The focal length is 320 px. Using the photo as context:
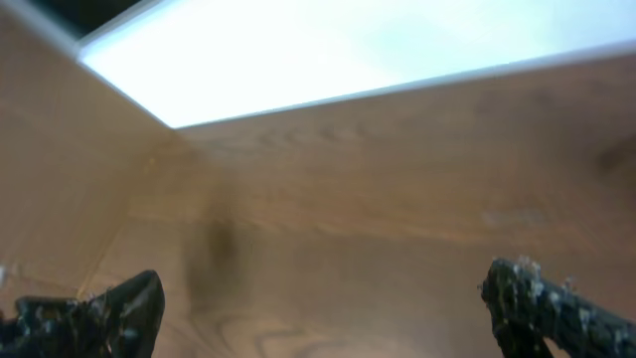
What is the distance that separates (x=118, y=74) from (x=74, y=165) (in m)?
0.317

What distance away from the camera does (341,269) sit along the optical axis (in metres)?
0.575

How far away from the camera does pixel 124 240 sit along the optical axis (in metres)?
0.993

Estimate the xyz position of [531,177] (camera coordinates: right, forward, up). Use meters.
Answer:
(0.329, 0.487, 0.000)

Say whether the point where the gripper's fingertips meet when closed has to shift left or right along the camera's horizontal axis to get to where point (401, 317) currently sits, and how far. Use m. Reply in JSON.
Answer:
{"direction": "right", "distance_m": 0.132}

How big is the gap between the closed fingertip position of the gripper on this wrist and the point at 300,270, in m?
0.542

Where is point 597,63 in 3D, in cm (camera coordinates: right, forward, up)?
(45.4, 51.4, 18.4)

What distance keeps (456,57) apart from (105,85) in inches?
41.62

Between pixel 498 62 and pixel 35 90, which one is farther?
pixel 35 90

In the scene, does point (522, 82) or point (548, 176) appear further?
point (522, 82)

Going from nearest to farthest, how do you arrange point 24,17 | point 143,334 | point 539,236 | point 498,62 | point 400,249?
point 143,334, point 539,236, point 400,249, point 498,62, point 24,17

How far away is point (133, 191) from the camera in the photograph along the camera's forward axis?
1.116 metres

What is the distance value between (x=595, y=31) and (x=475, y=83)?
0.180 metres

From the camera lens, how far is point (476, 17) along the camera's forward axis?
52.4 centimetres

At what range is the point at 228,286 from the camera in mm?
690

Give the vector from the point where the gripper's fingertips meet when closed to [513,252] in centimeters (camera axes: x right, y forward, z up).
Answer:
(28.0, 35.7, -7.0)

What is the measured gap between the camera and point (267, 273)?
2.143 ft

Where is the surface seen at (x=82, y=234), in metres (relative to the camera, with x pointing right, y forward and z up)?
(-0.736, 1.013, -0.179)

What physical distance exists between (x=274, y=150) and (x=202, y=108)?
355mm

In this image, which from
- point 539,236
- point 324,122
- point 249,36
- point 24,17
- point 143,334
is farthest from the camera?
point 24,17

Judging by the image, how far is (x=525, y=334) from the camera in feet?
0.238

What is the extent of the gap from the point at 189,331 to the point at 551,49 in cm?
87.3

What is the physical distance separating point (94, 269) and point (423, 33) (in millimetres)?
1124

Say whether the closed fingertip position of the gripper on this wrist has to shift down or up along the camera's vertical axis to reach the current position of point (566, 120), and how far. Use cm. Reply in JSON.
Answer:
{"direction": "up", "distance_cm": 12.3}

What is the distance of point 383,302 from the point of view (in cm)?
51.0

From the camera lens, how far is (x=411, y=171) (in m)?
0.596

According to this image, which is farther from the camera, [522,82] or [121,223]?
[121,223]
